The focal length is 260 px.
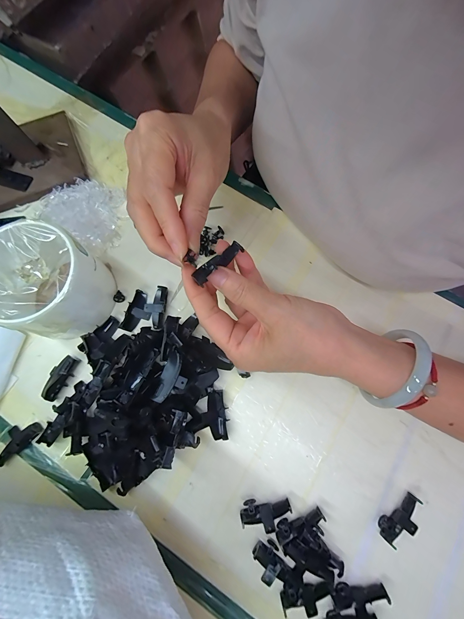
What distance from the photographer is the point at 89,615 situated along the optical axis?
0.122 meters

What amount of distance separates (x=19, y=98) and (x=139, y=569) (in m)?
0.508

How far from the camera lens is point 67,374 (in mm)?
246

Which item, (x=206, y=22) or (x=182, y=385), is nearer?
(x=182, y=385)

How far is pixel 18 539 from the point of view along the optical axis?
0.449ft

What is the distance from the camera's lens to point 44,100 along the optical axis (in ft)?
1.104

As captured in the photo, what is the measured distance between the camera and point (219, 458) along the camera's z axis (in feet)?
0.765

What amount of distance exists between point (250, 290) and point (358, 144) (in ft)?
0.396

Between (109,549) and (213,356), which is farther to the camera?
(213,356)

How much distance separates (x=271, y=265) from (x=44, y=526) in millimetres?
257

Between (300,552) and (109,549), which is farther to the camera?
(300,552)

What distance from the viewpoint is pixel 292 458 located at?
0.757 feet

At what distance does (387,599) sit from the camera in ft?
0.649

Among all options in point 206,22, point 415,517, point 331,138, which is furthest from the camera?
point 206,22

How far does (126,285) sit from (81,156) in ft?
0.562

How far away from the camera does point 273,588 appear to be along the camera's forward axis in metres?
0.208

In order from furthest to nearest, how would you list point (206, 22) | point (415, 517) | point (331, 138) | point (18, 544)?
point (206, 22)
point (415, 517)
point (331, 138)
point (18, 544)

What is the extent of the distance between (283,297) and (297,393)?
110 millimetres

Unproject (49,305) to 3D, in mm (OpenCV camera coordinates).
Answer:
(-135, -3, 195)

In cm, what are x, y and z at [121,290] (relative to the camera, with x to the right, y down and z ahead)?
(-11.4, -1.9, 27.2)

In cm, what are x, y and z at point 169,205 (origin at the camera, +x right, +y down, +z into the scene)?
(-3.9, -6.4, 16.4)

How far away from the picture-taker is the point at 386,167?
169 millimetres
